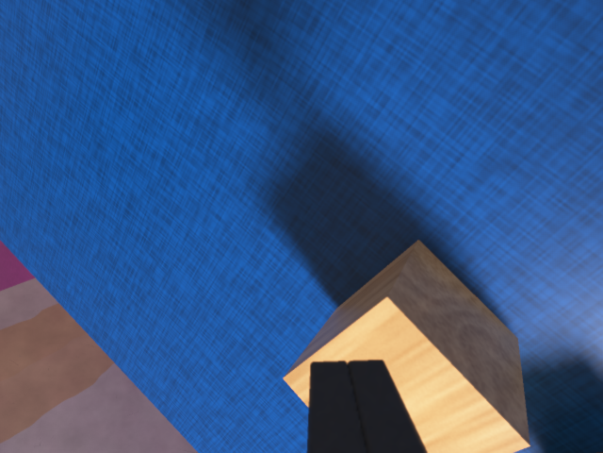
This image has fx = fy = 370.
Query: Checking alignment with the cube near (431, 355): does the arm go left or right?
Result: Right.
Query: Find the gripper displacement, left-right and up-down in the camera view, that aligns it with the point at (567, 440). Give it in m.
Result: Right: 0.10 m / down: 0.06 m.
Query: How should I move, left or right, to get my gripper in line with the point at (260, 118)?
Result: Left.
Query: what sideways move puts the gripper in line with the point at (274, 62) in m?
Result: Left: 0.02 m.
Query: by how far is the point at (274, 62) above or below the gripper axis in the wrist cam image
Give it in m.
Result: Up: 0.09 m.
